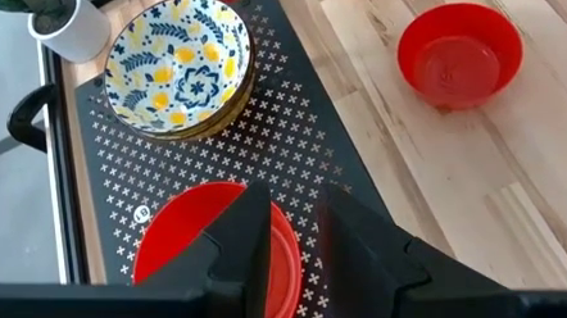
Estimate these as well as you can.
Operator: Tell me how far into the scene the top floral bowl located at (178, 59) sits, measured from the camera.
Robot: 356 mm
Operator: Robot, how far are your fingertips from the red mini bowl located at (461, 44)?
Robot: 445 mm
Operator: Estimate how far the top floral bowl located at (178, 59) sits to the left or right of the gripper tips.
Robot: 83 mm left
